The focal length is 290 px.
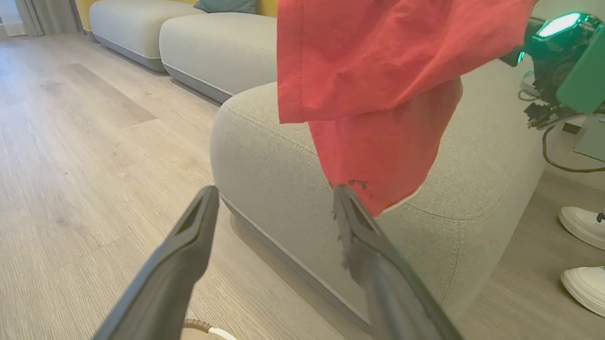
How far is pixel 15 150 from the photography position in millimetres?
951

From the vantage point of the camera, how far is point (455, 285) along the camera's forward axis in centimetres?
38.5

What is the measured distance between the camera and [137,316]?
0.061 metres

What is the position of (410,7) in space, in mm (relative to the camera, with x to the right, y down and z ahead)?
(64, -97, 171)

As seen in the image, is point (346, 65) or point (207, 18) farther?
point (207, 18)

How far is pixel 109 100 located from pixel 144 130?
1.376ft

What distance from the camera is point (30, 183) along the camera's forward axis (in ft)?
2.703

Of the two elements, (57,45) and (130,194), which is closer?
(130,194)

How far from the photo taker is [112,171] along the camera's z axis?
908 millimetres

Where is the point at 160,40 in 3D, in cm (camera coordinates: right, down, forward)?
(-78.4, -71.6, 152.2)

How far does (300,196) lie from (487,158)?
0.287m

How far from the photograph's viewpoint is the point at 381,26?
17.9 centimetres

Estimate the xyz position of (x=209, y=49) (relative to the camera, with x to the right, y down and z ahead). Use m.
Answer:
(-0.418, -0.539, 1.251)

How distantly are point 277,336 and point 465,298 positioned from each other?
0.334m

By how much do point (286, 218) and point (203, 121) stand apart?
34.83 inches

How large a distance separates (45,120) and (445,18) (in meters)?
1.543

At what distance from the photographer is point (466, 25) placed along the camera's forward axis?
0.515ft

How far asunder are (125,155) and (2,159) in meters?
0.416

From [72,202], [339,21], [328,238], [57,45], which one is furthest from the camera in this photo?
[57,45]

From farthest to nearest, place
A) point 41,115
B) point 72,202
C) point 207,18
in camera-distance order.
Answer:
point 207,18, point 41,115, point 72,202

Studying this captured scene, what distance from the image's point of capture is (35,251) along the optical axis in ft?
2.093

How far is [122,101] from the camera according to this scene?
135.6cm
